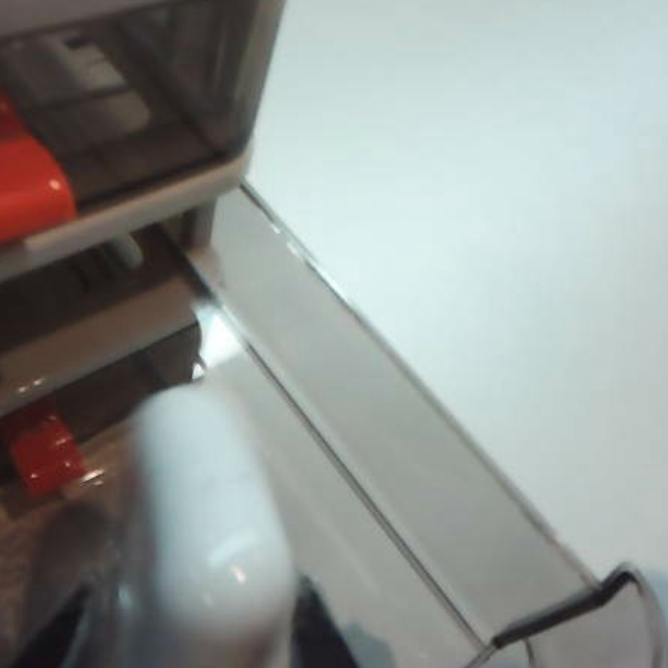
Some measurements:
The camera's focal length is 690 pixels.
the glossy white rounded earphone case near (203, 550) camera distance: 8 cm
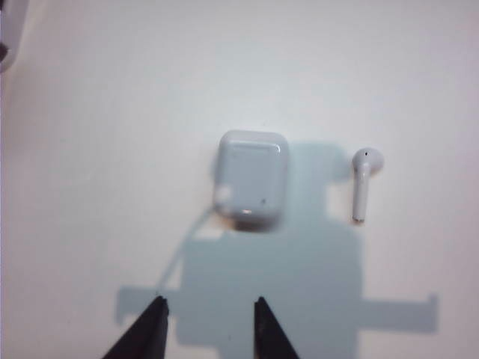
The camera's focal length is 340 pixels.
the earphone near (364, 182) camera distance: 21 cm
